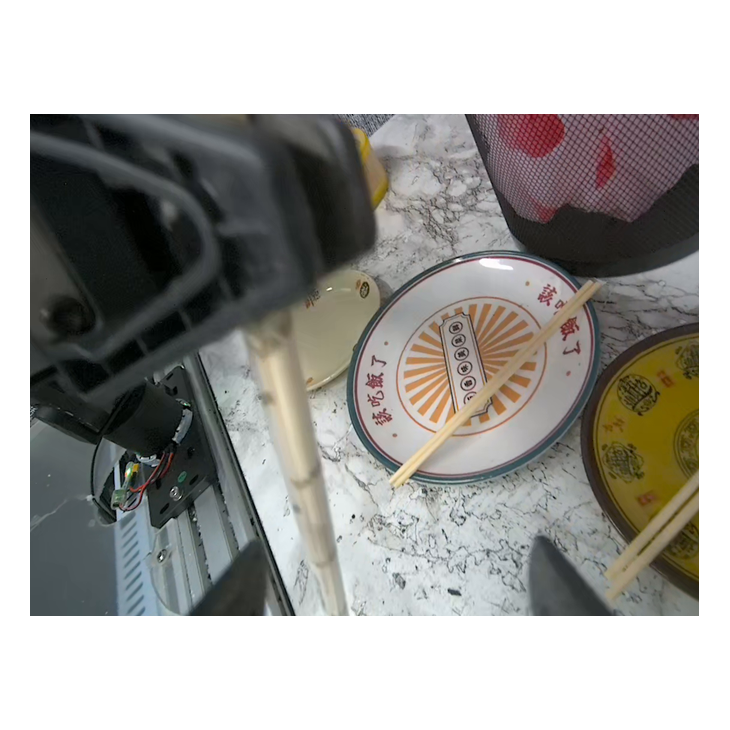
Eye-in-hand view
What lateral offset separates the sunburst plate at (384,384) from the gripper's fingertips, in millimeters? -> Left by 14 millimeters
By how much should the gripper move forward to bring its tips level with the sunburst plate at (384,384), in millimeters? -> Approx. 233 millimeters
